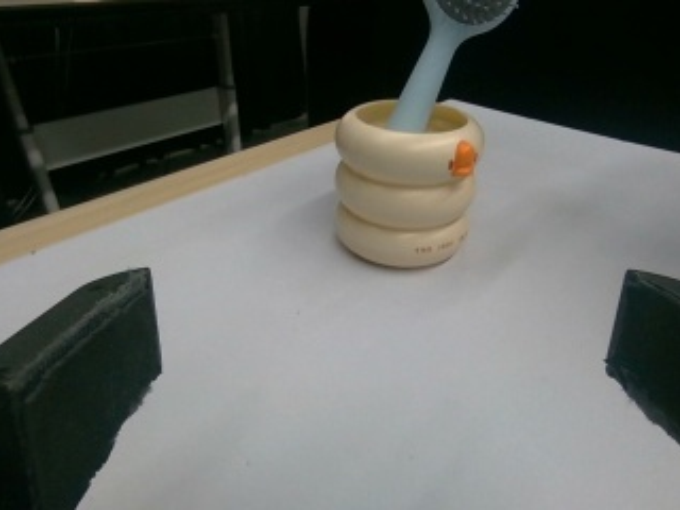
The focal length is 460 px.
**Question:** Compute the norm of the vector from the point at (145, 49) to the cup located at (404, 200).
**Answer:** About 1708 millimetres.

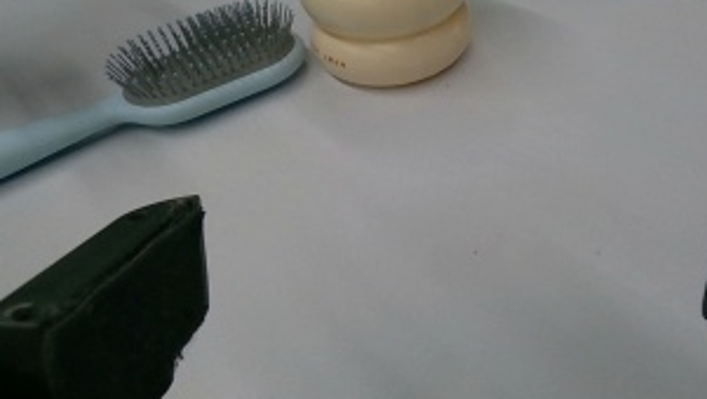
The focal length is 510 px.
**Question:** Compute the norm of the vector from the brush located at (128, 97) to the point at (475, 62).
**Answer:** About 210 millimetres.

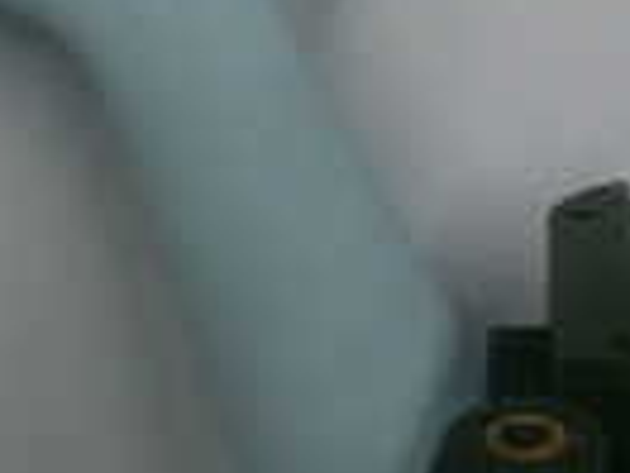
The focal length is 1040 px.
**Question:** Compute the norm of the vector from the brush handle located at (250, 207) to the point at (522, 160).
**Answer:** About 44 millimetres.

